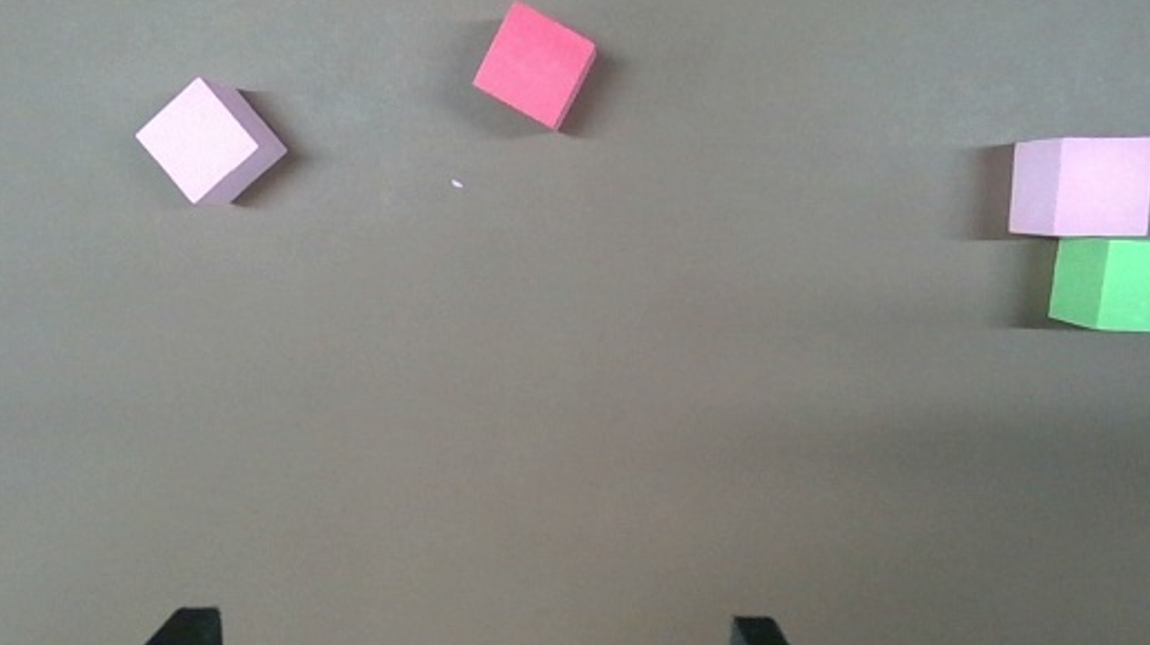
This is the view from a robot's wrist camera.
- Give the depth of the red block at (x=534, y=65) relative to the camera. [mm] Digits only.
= 554
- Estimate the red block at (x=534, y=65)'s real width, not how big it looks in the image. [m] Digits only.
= 0.063
